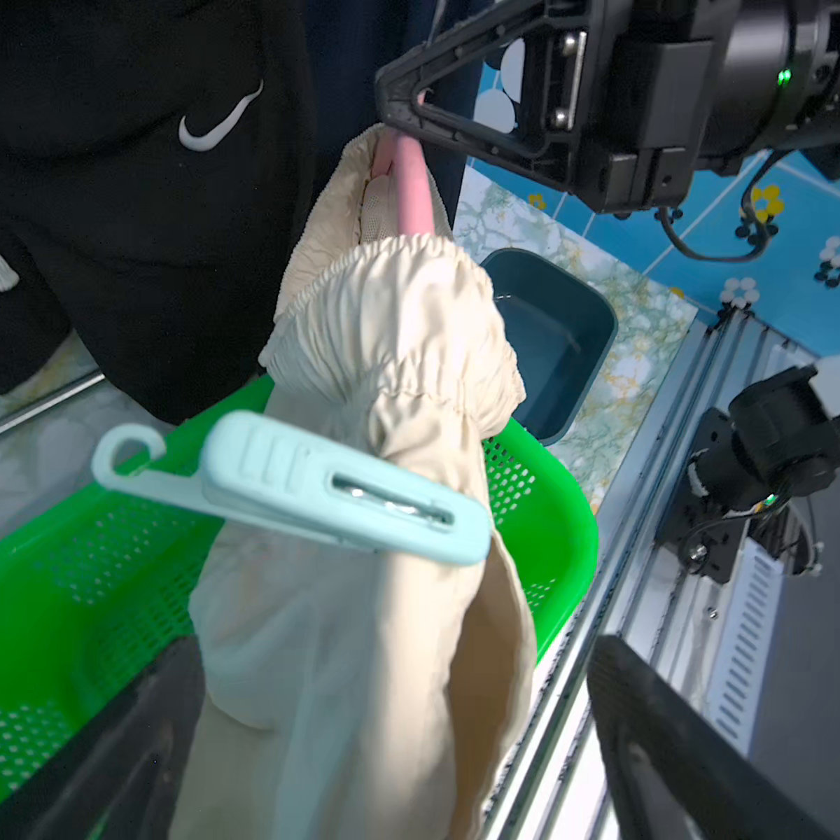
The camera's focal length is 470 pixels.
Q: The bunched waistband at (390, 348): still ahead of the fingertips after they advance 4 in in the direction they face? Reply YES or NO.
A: NO.
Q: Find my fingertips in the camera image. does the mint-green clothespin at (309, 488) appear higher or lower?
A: Higher.
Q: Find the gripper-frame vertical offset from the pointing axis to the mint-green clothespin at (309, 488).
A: Up 1.4 in.
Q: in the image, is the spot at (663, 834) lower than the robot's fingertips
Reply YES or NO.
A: YES.
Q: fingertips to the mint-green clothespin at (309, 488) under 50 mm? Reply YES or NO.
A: YES.
